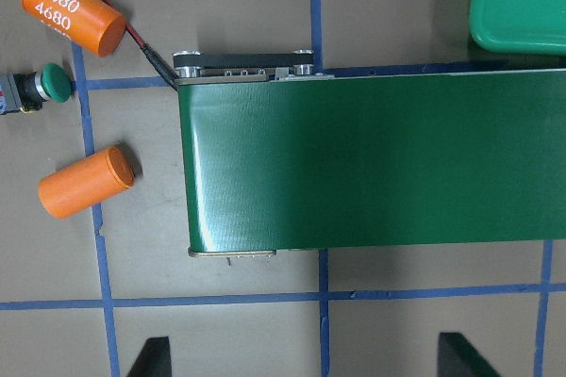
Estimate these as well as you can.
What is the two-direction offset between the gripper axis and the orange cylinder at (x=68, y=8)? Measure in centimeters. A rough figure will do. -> Left by 19 cm / up by 19 cm
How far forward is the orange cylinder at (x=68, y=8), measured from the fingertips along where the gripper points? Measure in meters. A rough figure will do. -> 0.25 m
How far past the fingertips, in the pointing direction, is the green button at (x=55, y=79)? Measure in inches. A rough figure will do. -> 11 in
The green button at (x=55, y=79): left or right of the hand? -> Left
